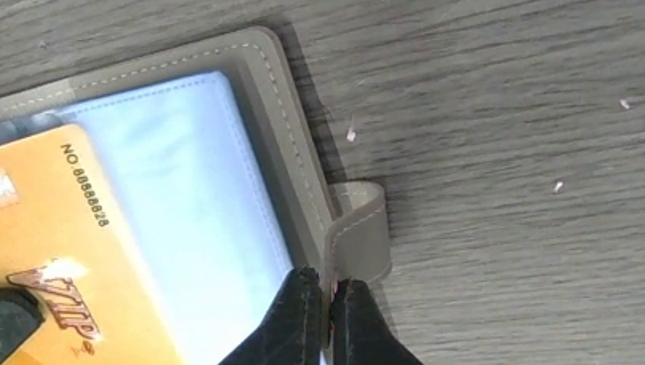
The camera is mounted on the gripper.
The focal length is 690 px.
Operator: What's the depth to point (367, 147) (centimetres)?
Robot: 17 cm or so.
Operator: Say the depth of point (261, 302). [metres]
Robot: It's about 0.19 m away.
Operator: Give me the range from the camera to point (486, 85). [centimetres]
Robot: 15 cm or so.
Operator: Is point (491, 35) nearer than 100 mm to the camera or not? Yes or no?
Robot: no
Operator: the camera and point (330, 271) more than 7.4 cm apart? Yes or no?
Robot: yes
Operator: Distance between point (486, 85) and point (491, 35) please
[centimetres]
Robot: Best guess: 1 cm.
